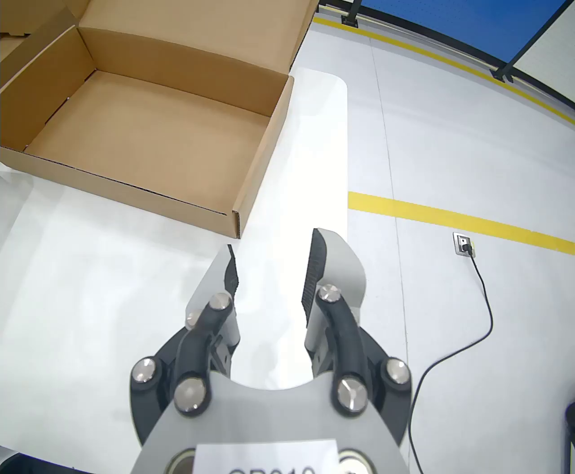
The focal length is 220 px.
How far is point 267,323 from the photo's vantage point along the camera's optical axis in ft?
0.73

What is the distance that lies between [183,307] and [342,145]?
29.9 cm

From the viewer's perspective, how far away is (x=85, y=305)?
0.683 feet

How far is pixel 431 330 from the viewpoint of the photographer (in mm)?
768

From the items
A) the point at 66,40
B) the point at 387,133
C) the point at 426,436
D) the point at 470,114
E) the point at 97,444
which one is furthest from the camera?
the point at 470,114

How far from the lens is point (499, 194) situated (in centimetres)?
107.8

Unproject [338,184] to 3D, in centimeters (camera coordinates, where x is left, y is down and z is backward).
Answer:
(-7.7, -6.9, -29.2)

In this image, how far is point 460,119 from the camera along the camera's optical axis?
4.133ft

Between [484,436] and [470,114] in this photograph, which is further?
[470,114]

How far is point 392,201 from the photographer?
0.96m

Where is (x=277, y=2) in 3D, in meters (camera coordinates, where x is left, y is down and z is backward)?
(0.005, -0.302, -0.255)

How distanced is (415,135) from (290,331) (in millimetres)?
1331

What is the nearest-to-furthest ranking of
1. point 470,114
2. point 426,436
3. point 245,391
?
point 245,391, point 426,436, point 470,114

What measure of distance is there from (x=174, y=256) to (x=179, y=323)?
70 mm

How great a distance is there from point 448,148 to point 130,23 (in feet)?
4.75

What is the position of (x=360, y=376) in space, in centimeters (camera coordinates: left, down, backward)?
(-2.3, 4.2, -6.3)

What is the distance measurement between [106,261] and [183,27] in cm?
30.8

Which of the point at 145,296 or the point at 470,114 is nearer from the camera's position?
the point at 145,296

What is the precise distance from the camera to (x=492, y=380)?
0.73m

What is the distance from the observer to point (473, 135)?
122.2cm

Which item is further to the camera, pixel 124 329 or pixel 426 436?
pixel 426 436

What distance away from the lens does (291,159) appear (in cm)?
30.2

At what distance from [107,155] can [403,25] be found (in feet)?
7.78
